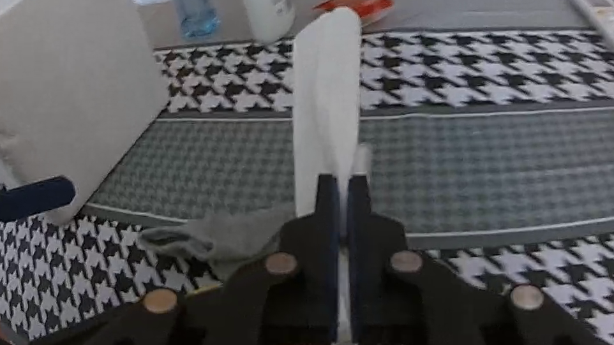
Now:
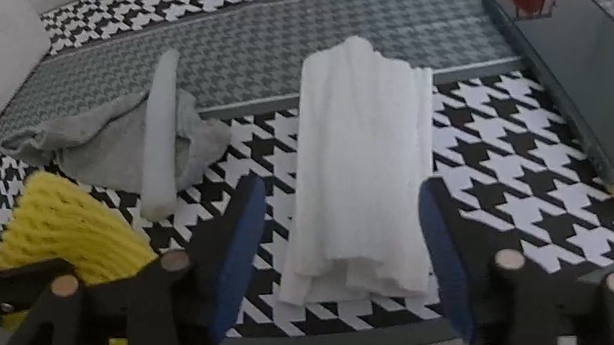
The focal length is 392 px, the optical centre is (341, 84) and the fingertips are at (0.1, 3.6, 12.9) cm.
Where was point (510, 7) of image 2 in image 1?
out of view
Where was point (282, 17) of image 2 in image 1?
[449, 135]
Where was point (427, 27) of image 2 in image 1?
[586, 169]
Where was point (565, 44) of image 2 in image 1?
out of view
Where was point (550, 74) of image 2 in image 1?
out of view
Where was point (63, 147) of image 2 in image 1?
[227, 258]
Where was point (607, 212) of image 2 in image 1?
out of view
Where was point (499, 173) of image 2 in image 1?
out of view
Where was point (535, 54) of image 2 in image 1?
out of view
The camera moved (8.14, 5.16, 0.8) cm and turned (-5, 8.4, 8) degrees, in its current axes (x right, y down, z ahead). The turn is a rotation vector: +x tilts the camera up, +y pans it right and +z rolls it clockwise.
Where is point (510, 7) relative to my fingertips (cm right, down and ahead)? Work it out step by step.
In image 1: out of view, so can't triangulate
Depth ≈ 22.2 cm
Right of the camera ≈ 10.4 cm
Down from the camera ≈ -4.7 cm
Offset = (right, down, depth) - fingertips = (10.4, -4.7, 22.2) - (0.1, 3.6, 12.9) = (10.3, -8.3, 9.3) cm
If I closed now, would that point be between the fingertips? no
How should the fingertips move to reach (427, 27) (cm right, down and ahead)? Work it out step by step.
In image 1: (586, 169)
Lens distortion: too large to triangulate
Depth ≈ 23.8 cm
Right of the camera ≈ 5.4 cm
Down from the camera ≈ -3.6 cm
Offset = (right, down, depth) - fingertips = (5.4, -3.6, 23.8) - (0.1, 3.6, 12.9) = (5.3, -7.2, 10.9) cm
If I closed now, would that point be between the fingertips? no
